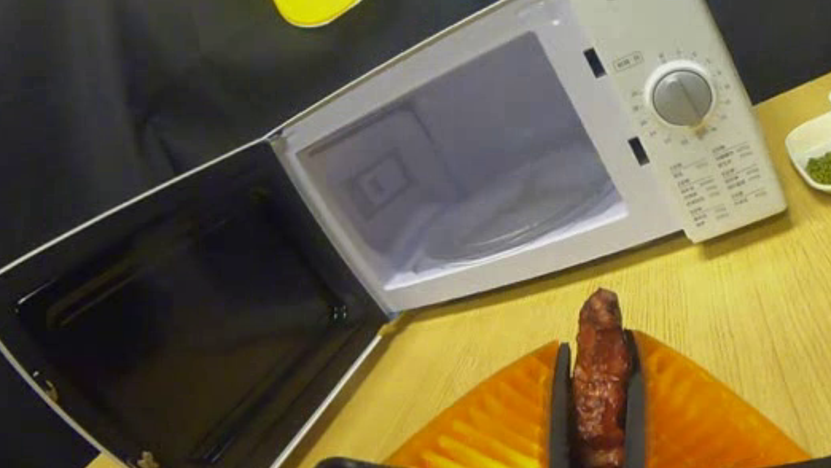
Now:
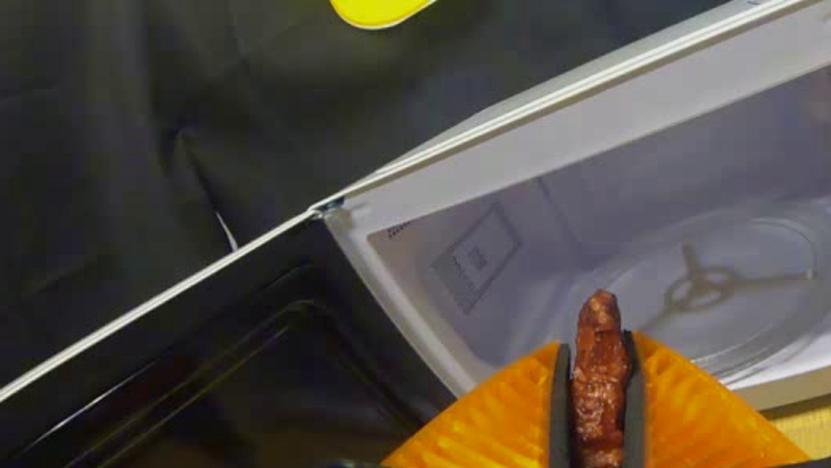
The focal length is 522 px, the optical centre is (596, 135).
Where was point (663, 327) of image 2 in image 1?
[492, 224]
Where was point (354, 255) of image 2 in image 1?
[288, 165]
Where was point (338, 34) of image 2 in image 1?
[282, 32]
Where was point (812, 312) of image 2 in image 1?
[581, 207]
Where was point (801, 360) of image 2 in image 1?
[560, 232]
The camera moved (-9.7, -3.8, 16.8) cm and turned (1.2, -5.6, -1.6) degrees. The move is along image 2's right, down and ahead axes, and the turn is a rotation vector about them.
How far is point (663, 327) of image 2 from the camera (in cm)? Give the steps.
Match in image 1: (492, 224)
Lens distortion: too large to triangulate
Estimated depth ≈ 32.5 cm
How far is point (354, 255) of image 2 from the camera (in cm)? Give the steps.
Match in image 1: (288, 165)
Lens distortion: too large to triangulate
Estimated depth ≈ 23.5 cm
